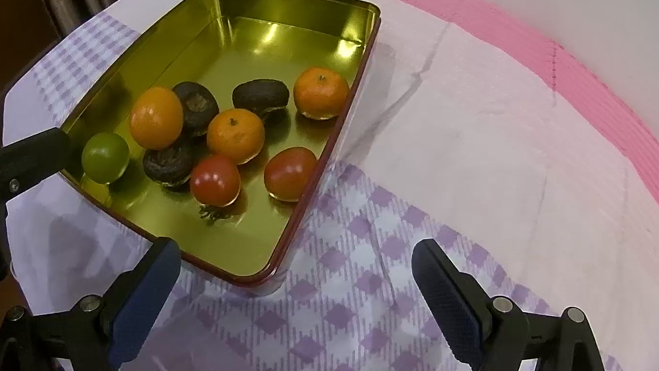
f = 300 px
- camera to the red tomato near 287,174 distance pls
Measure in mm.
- The depth is 168 mm.
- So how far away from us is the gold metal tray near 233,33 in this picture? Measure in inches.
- Roughly 10.9 in from the viewpoint.
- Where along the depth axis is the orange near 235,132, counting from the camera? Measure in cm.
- Maybe 18.1 cm.
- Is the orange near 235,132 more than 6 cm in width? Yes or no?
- no
